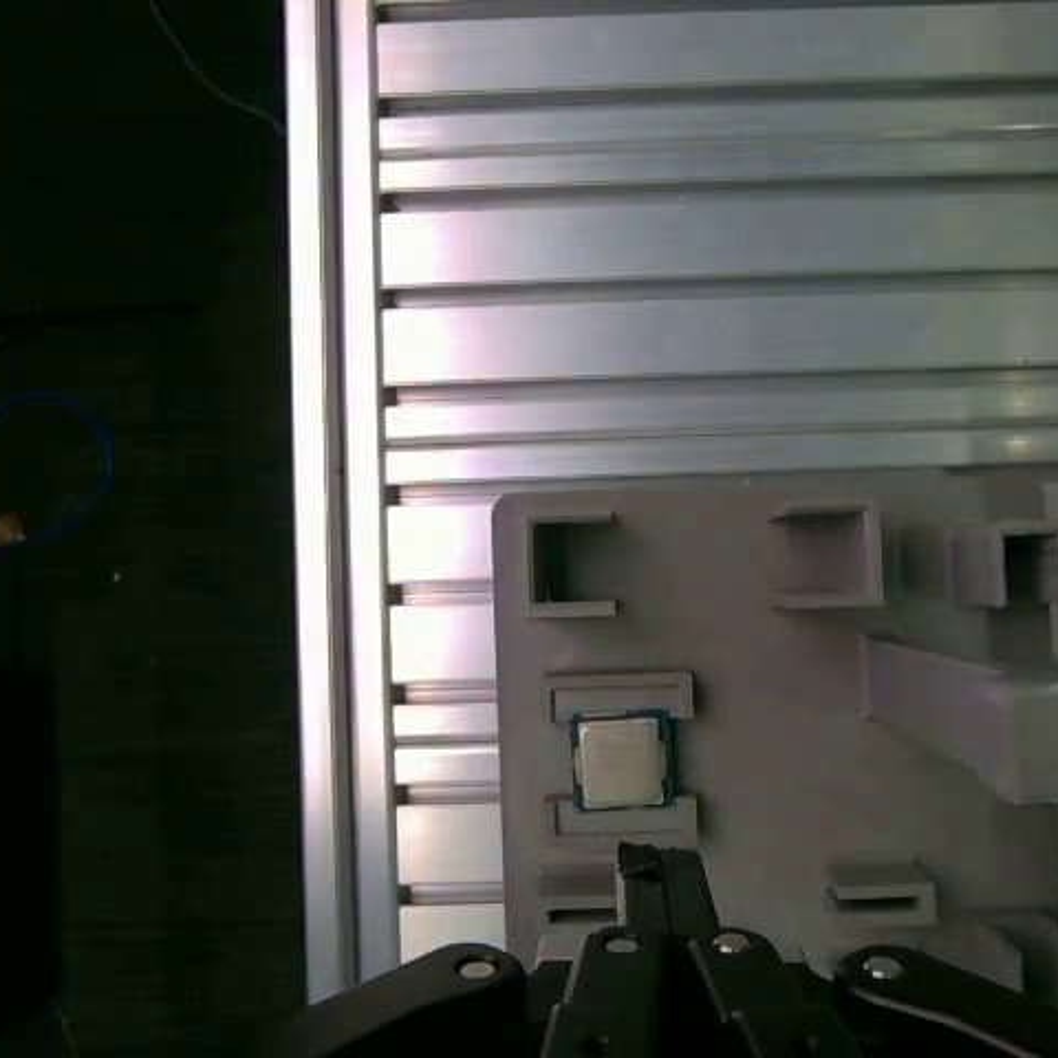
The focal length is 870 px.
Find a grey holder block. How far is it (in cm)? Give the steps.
Pixel: (1037, 739)
Endpoints: (976, 776), (997, 670)
Size in the image = √((997 - 976)² + (776 - 670)²) = 108 px
Physical size ≈ 2.7 cm
Depth = focal length · physical size / size in the image = 870 · 2.7 / 108 = 21.8 cm
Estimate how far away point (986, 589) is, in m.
0.309
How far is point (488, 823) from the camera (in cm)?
34.6
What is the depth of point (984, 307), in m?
0.353
